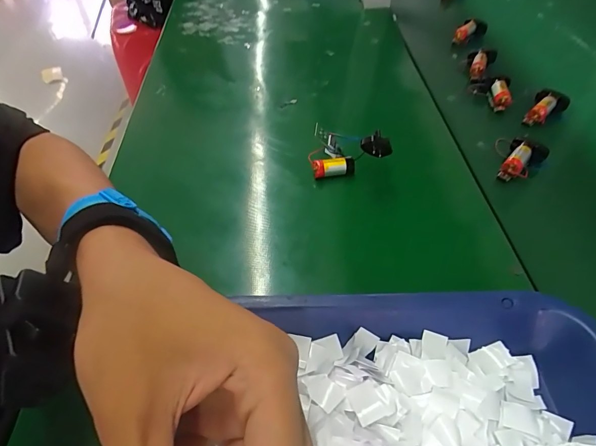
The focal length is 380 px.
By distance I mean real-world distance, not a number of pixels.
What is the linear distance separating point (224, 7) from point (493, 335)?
60.8 cm

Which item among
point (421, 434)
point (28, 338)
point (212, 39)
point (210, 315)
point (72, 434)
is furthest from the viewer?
point (212, 39)

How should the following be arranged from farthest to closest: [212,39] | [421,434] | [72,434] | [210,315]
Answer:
[212,39] > [72,434] > [421,434] > [210,315]

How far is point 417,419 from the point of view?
0.198 meters

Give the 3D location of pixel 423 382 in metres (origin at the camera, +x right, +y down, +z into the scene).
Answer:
(0.071, 0.090, 0.210)

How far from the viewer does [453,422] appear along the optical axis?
196 millimetres

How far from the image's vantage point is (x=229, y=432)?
0.469ft

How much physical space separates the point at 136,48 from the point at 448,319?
138.1cm

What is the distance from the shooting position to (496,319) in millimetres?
231

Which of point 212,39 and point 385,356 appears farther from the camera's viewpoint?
point 212,39

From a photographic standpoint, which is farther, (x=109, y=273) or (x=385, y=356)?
(x=385, y=356)

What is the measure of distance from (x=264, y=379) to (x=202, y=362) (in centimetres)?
2.4

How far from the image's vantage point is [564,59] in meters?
0.514

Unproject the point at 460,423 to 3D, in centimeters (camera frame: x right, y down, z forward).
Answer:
(8.7, 10.7, 19.7)

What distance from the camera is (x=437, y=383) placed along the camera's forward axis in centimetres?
21.1

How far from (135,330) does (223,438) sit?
5.5 cm

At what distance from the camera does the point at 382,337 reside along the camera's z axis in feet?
0.755

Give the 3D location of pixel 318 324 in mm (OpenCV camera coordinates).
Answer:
(12, 62, 229)

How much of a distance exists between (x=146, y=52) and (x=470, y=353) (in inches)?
54.07

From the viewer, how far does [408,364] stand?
8.57 inches

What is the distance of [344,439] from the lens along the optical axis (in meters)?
0.189

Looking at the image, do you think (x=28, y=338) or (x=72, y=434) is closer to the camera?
(x=28, y=338)

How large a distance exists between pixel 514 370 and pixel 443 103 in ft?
1.159
